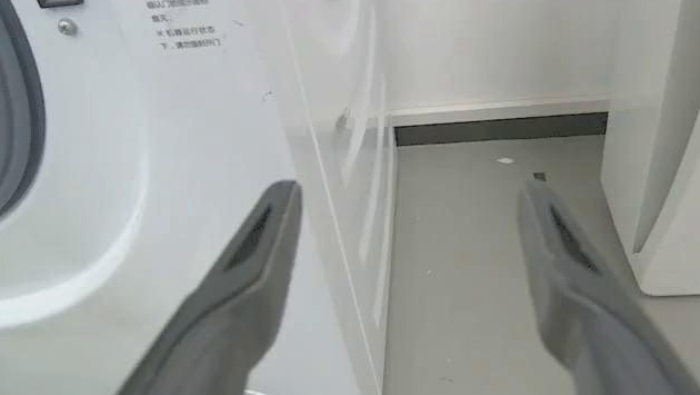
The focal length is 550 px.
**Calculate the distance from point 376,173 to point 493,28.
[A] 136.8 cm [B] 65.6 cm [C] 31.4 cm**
[C] 31.4 cm

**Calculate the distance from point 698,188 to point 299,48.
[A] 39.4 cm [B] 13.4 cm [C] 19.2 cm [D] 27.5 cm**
[A] 39.4 cm

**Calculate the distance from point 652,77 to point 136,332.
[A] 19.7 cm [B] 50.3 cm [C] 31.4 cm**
[B] 50.3 cm

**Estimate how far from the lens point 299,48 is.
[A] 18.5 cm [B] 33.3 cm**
[B] 33.3 cm

